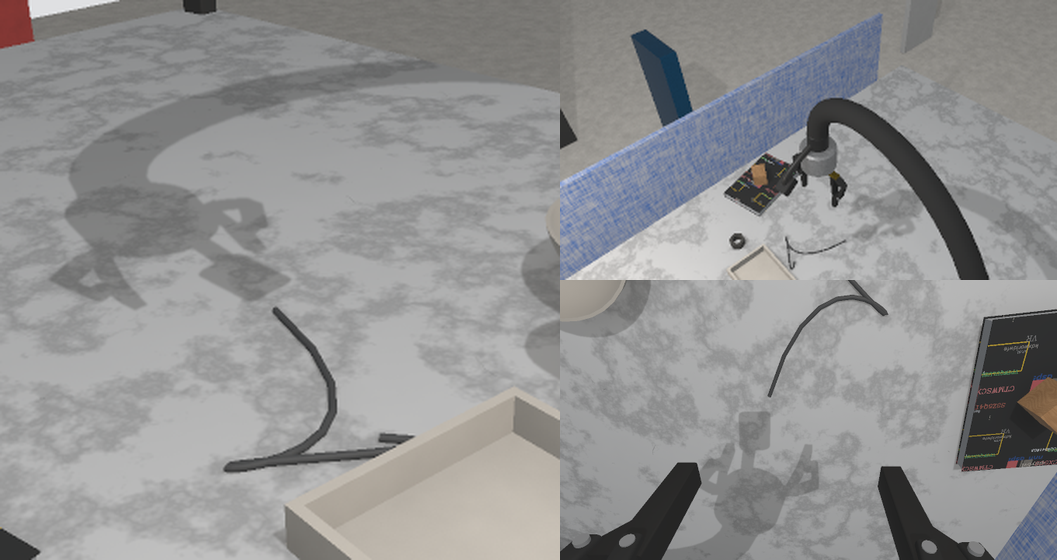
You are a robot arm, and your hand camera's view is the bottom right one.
> Of the book near x=999, y=389 and the spot at x=580, y=284, which sits deeper in the scene?
the book near x=999, y=389
> camera to the spot at x=637, y=487 distance pls
0.432m
> For the spot at x=837, y=455 and the spot at x=774, y=359, whose distance to the camera is larger?
the spot at x=837, y=455
> Give the depth of the spot at x=881, y=436 relative to the camera.
0.380m
> depth of the spot at x=747, y=288
0.291m
